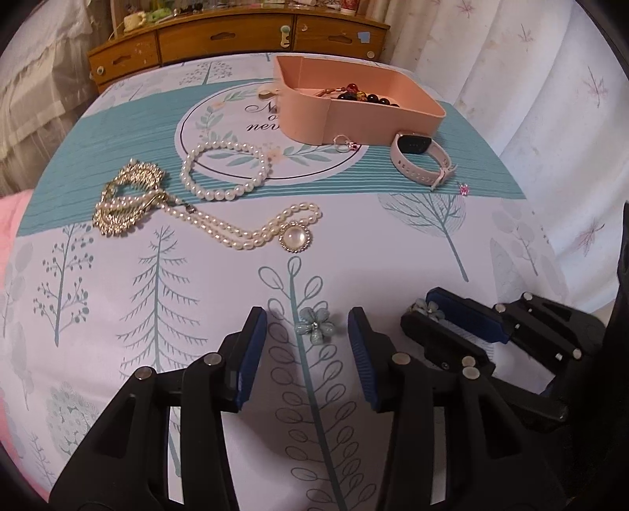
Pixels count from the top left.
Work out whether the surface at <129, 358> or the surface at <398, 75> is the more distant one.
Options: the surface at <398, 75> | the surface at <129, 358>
the surface at <398, 75>
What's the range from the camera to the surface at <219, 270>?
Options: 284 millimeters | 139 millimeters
139 millimeters
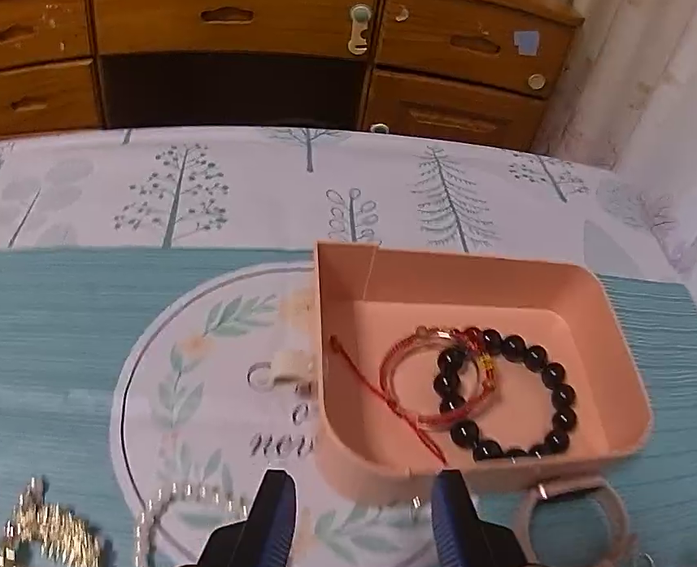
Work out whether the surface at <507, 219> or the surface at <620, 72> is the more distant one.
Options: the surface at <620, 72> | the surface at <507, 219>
the surface at <620, 72>
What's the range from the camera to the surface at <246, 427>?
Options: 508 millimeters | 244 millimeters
244 millimeters
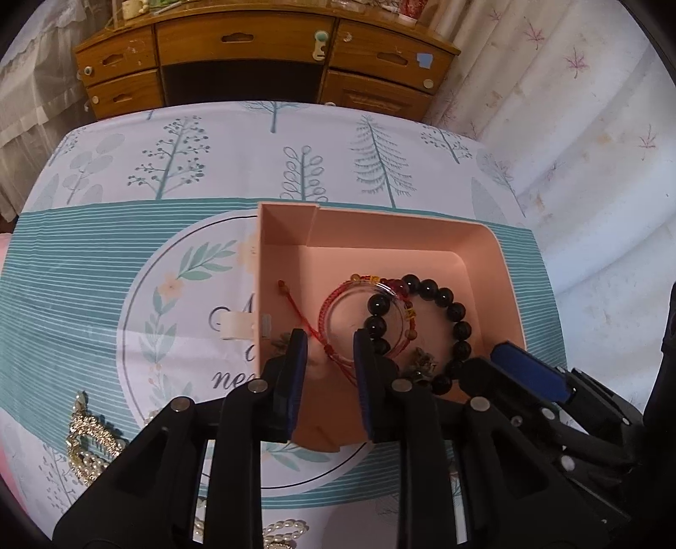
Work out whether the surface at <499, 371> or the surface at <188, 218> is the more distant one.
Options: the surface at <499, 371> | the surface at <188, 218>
the surface at <188, 218>
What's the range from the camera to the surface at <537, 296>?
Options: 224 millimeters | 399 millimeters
224 millimeters
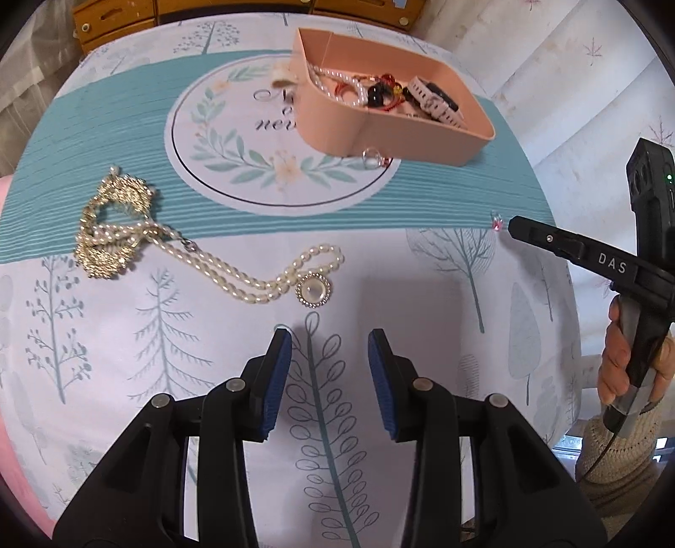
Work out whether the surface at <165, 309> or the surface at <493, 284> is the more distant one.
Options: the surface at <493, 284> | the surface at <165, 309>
the surface at <493, 284>
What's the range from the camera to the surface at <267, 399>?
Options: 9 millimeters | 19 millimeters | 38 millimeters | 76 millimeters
76 millimeters
